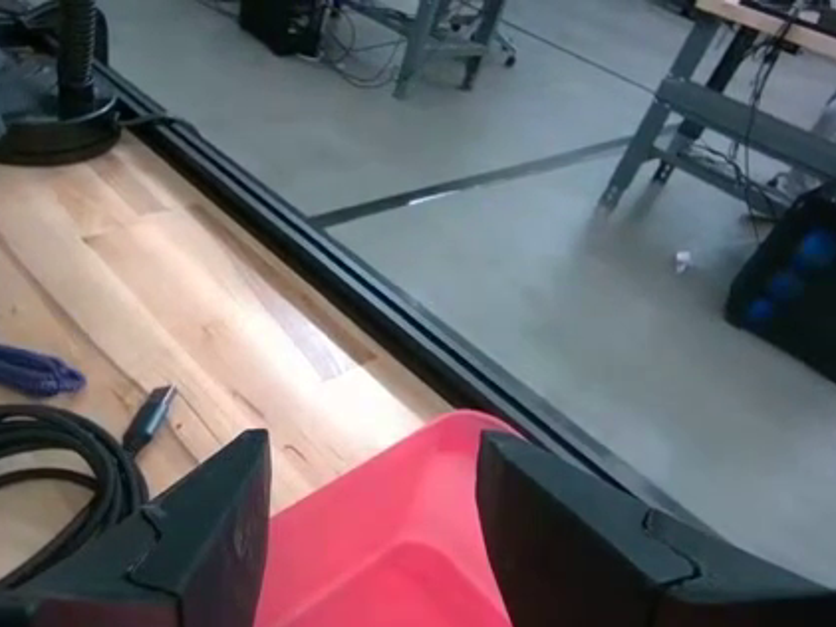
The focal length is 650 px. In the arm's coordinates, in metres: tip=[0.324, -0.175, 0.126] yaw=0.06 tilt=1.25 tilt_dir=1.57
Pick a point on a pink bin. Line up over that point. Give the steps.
Pink bin: pixel (382, 606)
Where the gripper would land: below the picture
Gap right in the picture ≈ 0.037 m
Gap up in the picture ≈ 0.055 m
Picture right, in the arm's axes = (cos(yaw), sin(yaw)) = (cos(0.06), sin(0.06)) = (0.998, 0.060)
Picture up, in the arm's axes = (-sin(yaw), cos(yaw)) = (-0.060, 0.998)
Move = gap right × picture right + gap up × picture up = 0.037 × (0.998, 0.060) + 0.055 × (-0.060, 0.998) = (0.034, 0.057) m
Target = tip + move = (0.324, -0.175) + (0.034, 0.057) = (0.358, -0.118) m
Length of the move = √(0.034² + 0.057²) = 0.066 m
Already lined up (within 0.02 m)? 0.066 ≥ 0.02, so no
